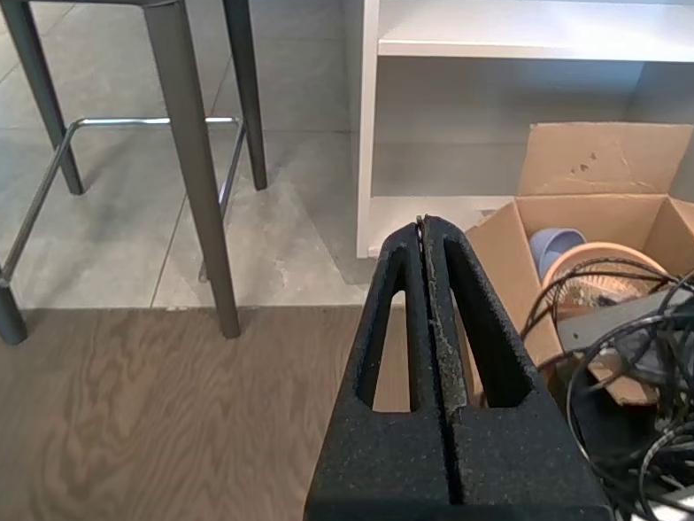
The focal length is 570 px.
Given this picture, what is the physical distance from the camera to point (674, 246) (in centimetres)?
85.4

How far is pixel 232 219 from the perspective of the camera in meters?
1.20

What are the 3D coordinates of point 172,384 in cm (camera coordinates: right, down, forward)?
(-27.0, 19.3, 90.4)

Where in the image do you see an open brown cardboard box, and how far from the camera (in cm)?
(603, 204), 88.7 cm

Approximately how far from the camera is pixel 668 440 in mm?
486

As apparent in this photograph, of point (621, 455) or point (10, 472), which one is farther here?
point (10, 472)

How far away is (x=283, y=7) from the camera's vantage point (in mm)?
2113

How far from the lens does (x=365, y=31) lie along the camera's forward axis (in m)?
0.71

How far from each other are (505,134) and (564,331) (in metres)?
0.59

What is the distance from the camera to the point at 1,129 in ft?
4.78

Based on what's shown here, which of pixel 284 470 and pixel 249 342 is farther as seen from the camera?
pixel 249 342

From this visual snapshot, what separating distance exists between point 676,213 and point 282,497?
0.71 metres

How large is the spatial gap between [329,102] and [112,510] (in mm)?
1156

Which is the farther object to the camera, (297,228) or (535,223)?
(297,228)

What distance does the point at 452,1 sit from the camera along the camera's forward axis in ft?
2.75

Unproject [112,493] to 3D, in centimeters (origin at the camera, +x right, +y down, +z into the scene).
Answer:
(-31.1, 31.0, 77.8)

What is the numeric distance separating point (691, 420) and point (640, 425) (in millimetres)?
75

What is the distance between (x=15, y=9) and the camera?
989 millimetres
